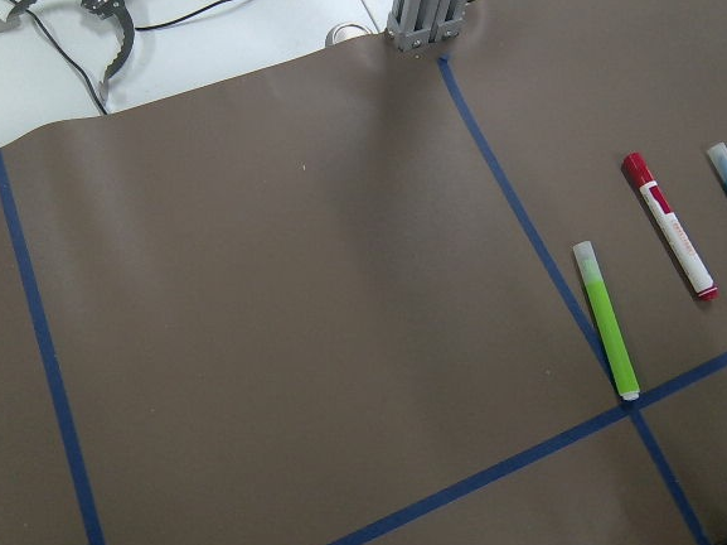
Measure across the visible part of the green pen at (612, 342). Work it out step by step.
Actual span ≈ 13.3 cm
Edges: (579, 243), (631, 398)
Span in pixels = √((631 - 579)² + (398 - 243)²) = 163 px
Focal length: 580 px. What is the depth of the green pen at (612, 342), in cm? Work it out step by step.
Distance from the camera = focal length · actual span / span in pixels = 580 · 13.3 / 163 = 47.3 cm
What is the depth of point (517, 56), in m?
0.574
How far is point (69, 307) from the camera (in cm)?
45.6
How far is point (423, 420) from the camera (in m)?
0.449
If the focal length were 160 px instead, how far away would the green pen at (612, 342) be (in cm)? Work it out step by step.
Distance from the camera = focal length · actual span / span in pixels = 160 · 13.3 / 163 = 13.1 cm
